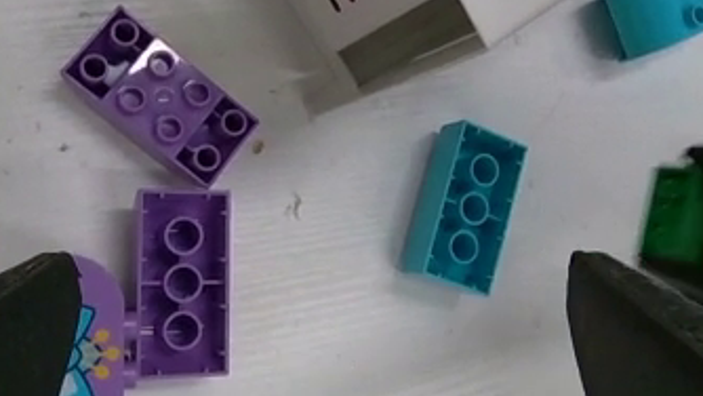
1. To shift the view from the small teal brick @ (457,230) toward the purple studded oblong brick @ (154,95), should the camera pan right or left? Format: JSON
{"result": "left"}
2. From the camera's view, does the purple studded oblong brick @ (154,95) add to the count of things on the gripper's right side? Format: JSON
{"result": "no"}
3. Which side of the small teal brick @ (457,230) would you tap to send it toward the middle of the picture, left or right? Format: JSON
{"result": "right"}
